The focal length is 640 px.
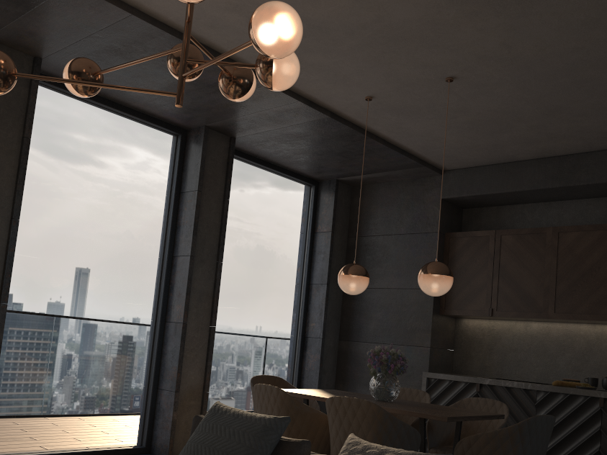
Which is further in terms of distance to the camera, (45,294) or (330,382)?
(330,382)

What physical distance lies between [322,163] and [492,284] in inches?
83.6

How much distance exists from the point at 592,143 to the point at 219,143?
3.31m

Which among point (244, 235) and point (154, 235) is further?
point (244, 235)

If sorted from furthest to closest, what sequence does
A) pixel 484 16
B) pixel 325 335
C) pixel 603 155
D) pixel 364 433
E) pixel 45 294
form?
pixel 325 335, pixel 603 155, pixel 45 294, pixel 484 16, pixel 364 433

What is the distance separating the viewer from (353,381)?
22.7ft

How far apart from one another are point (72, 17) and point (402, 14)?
2.05 metres

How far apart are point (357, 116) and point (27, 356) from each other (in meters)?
3.27

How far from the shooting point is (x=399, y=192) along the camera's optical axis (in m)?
7.04

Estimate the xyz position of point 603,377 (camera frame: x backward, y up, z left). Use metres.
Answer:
(-5.48, -1.32, -2.63)

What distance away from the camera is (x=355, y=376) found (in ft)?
22.7

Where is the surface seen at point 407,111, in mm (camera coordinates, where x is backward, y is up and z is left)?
(-5230, 935, -839)

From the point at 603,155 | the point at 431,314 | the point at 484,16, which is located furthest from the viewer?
the point at 431,314

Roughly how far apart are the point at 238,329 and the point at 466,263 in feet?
7.93

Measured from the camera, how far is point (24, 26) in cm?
430

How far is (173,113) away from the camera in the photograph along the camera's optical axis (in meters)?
5.65

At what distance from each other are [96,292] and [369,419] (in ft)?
9.25

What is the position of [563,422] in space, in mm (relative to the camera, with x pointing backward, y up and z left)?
(-5298, -1665, -2218)

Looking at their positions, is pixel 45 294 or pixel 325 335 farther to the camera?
pixel 325 335

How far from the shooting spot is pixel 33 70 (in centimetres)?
473

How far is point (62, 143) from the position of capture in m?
5.16

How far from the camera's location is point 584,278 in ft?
18.6

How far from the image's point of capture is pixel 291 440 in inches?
109
